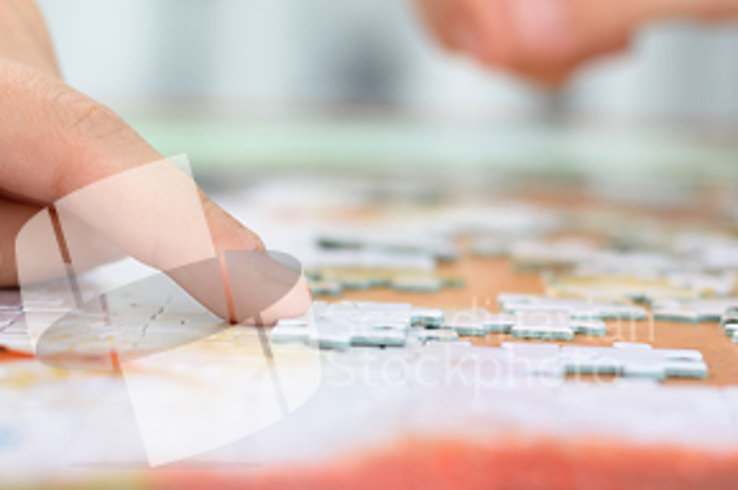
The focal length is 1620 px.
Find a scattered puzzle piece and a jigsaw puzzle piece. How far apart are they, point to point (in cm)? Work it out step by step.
Scattered puzzle piece: at (695, 310), depth: about 27.5 cm
Jigsaw puzzle piece: at (570, 307), depth: about 27.6 cm
Offset in the image plane: about 2.1 cm
Depth offset = 27.6 - 27.5 = 0.1 cm
Distance = sqrt(offset in the image plane^2 + depth offset^2) = sqrt(2.1^2 + 0.1^2) = 2.1 cm
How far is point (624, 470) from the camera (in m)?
0.204
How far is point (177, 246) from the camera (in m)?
0.253
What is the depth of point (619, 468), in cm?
20.4
